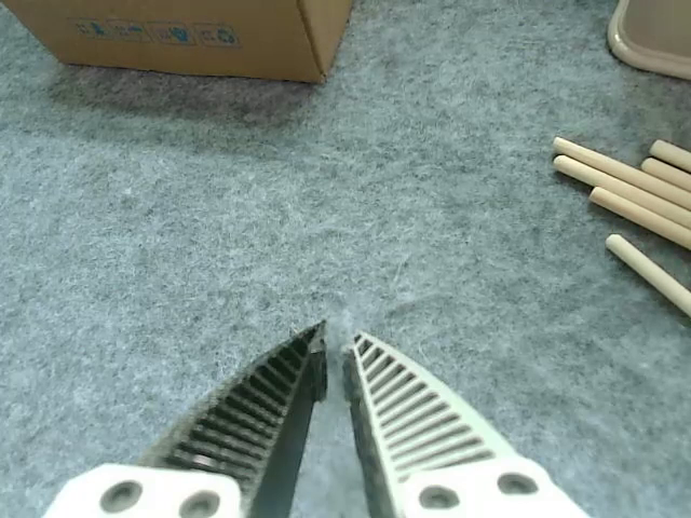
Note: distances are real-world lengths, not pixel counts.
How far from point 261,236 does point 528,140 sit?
108 millimetres

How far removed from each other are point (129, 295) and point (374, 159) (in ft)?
0.361

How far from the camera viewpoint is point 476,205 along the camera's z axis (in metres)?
0.179

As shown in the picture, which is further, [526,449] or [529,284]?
[529,284]

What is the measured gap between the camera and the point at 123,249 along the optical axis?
201mm

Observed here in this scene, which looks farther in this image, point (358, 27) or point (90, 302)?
point (358, 27)

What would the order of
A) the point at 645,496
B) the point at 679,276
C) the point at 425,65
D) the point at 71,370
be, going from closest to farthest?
the point at 645,496
the point at 679,276
the point at 71,370
the point at 425,65

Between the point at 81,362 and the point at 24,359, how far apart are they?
2.5cm

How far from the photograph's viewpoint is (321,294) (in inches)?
6.94

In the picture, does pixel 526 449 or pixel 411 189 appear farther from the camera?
pixel 411 189

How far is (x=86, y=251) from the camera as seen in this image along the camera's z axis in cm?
20.4

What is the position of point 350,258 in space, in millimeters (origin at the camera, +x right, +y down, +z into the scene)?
(2, 1, 180)

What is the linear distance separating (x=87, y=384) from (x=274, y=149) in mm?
115

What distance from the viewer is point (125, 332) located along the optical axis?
0.185m

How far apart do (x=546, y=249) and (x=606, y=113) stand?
0.060 m

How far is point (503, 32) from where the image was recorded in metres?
0.206

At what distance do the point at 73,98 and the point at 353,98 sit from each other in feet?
0.461

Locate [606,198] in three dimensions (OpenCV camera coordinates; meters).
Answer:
(0.088, -0.019, 0.164)

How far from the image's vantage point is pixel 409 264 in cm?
17.5

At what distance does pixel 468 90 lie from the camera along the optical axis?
198 mm

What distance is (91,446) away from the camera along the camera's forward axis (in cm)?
16.9

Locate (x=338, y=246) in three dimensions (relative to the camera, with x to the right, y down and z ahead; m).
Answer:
(-0.002, -0.003, 0.183)

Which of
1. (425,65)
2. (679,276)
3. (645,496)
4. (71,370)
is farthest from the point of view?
(425,65)
